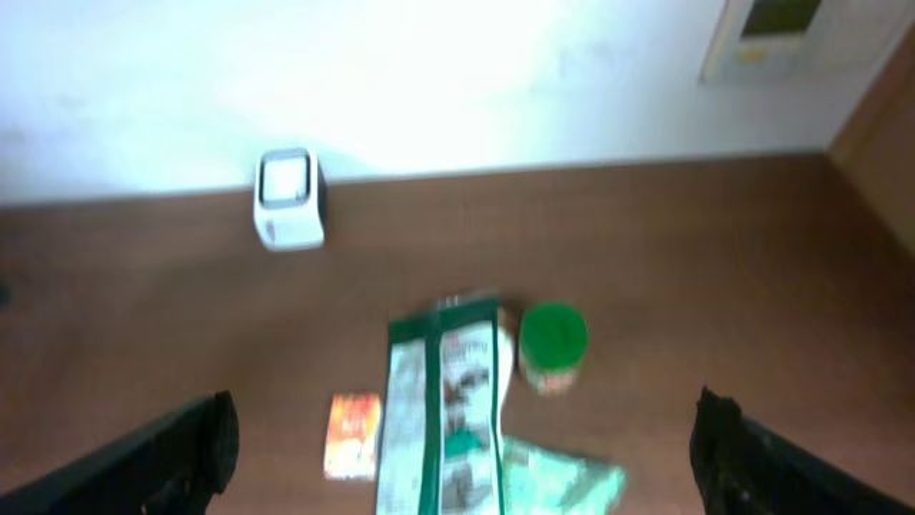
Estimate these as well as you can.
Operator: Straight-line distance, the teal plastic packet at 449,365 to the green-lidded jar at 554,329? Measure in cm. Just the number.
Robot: 11.5
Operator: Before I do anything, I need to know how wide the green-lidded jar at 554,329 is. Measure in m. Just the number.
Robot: 0.063
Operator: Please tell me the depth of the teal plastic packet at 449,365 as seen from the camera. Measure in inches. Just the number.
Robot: 19.2
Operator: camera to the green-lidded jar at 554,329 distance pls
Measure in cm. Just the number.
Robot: 46.1
